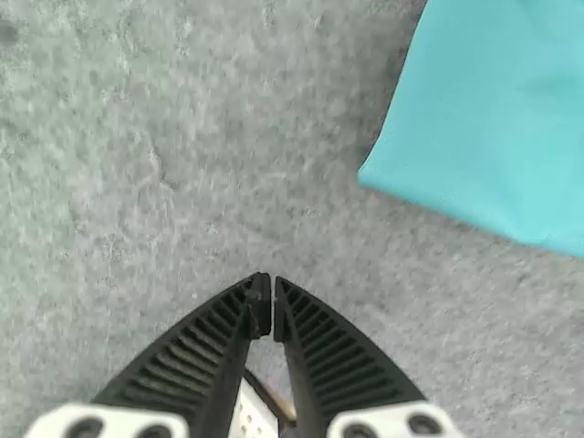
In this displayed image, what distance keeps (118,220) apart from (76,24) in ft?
0.341

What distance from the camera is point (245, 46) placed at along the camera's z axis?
0.217 metres

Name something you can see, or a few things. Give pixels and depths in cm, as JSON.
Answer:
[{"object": "teal shirt", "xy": [494, 119], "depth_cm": 20.1}]

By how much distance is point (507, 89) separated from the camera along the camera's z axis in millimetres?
197

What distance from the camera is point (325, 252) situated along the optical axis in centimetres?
24.8

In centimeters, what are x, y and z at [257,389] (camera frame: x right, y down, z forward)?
(-2.0, 11.0, 26.3)

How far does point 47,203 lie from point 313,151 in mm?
152

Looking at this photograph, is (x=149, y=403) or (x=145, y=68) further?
(x=145, y=68)

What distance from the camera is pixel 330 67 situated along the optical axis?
0.726ft

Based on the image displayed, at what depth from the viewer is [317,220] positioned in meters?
0.243

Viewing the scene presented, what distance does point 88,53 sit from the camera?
21.4cm

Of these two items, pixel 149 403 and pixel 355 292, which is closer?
pixel 149 403

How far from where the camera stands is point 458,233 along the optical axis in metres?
0.249

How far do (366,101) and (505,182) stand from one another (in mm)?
82

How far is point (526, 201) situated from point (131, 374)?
0.201 metres

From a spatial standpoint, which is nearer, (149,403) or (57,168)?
(149,403)

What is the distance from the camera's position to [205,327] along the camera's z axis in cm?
10.5

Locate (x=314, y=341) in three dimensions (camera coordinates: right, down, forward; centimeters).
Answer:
(0.6, 3.1, 10.1)
